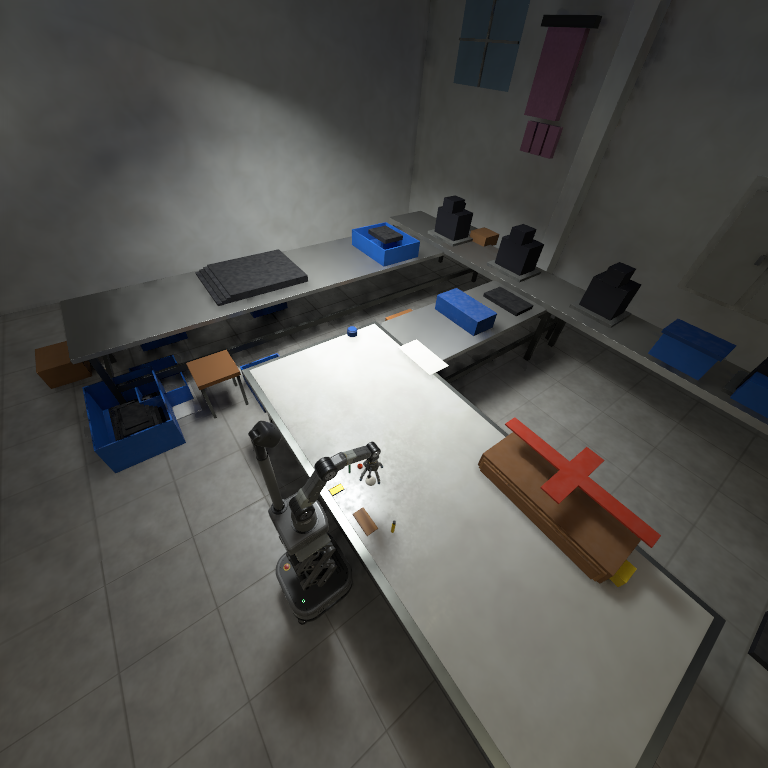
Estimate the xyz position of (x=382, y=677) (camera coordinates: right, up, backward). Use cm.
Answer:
(-1.0, -189.4, -220.5)

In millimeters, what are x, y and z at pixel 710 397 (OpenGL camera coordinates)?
(2922, -121, -3058)

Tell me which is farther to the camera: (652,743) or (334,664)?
(334,664)

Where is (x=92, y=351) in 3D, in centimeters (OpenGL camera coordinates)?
(-258.7, 28.8, -303.3)

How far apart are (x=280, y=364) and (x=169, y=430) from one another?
124.7 centimetres

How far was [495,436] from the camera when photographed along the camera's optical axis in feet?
8.38

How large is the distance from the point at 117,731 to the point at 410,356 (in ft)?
10.14

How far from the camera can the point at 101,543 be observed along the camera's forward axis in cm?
266.6

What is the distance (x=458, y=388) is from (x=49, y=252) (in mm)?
5596

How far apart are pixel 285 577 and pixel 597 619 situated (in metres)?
1.88

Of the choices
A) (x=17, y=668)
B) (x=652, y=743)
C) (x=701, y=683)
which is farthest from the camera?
(x=701, y=683)

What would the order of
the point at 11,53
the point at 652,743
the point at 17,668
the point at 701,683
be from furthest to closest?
the point at 11,53 → the point at 701,683 → the point at 17,668 → the point at 652,743

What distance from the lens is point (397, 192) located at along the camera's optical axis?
7.11 m

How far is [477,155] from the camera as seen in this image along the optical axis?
5737 millimetres

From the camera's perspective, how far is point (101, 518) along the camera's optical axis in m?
2.80

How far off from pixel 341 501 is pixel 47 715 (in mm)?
2088

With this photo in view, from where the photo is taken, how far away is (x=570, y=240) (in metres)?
5.07

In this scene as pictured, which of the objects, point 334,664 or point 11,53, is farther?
point 11,53

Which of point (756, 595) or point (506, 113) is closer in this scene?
point (756, 595)

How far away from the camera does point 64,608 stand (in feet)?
7.74

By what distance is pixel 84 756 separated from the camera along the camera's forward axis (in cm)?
189.3

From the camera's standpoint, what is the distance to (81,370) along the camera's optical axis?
3.80 meters

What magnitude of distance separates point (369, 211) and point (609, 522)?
680.7cm
